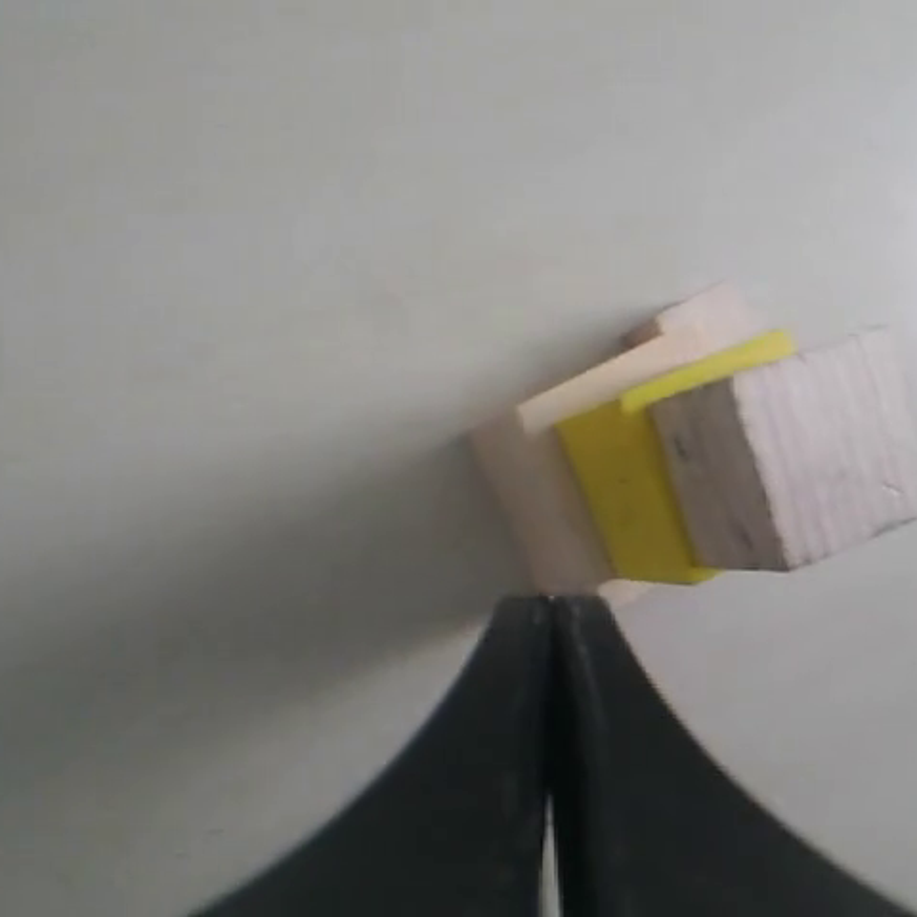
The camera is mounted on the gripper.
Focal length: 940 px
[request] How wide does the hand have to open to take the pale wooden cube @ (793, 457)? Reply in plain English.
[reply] The real-world width of the pale wooden cube @ (793, 457) is close to 6.4 centimetres.
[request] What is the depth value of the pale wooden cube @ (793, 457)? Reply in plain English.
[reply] The pale wooden cube @ (793, 457) is at a depth of 22.9 centimetres.
